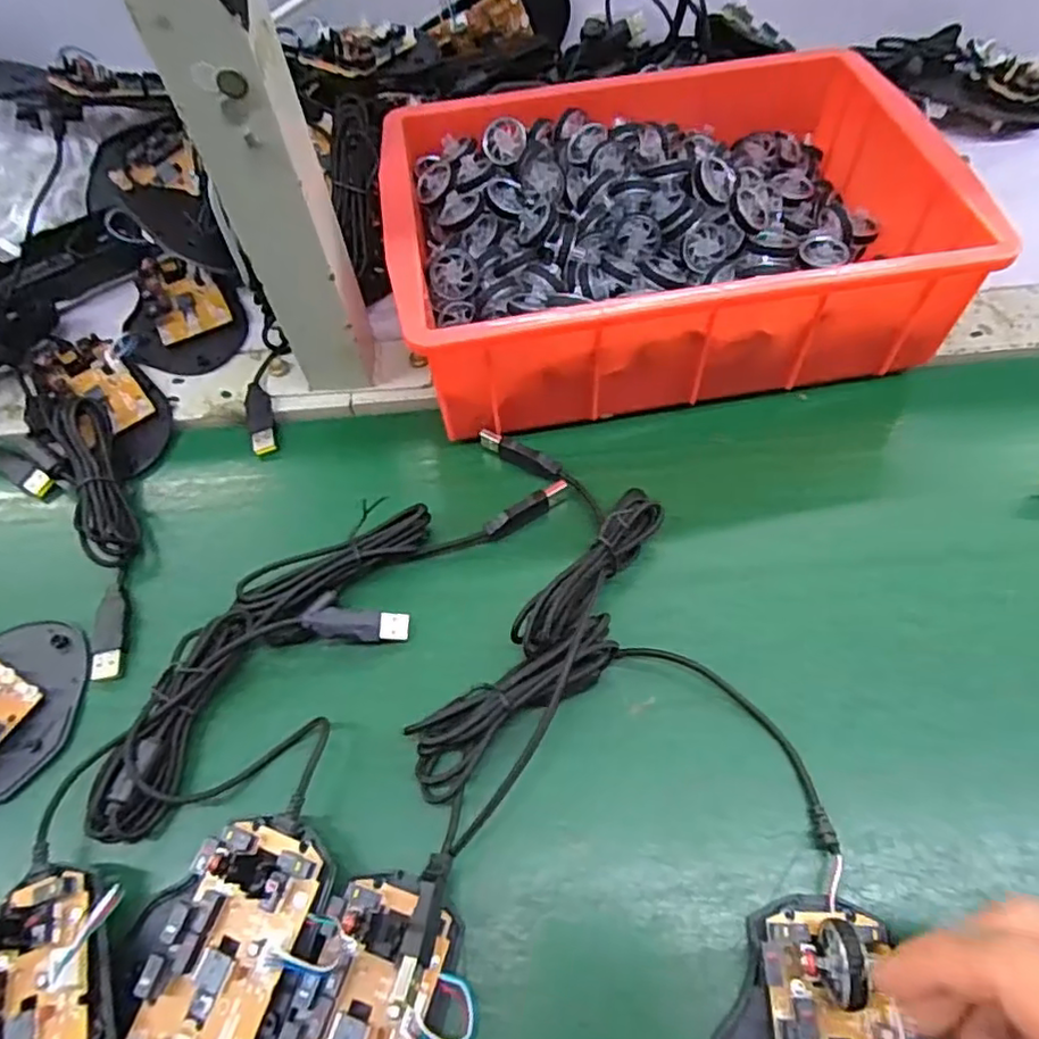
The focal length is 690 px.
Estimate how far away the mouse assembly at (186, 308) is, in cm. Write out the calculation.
Endpoints: (123, 326), (249, 326)
True size ≈ 8.0 cm
Size in pixels = 249 - 123 = 126 px
Distance = focal length · true size / size in pixels = 690 · 8.0 / 126 = 43.8 cm
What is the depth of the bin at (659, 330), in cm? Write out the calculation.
Endpoints: (395, 314), (1010, 222)
True size ≈ 36.0 cm
Size in pixels = √((1010 - 395)² + (314 - 222)²) = 622 px
Distance = focal length · true size / size in pixels = 690 · 36.0 / 622 = 39.9 cm
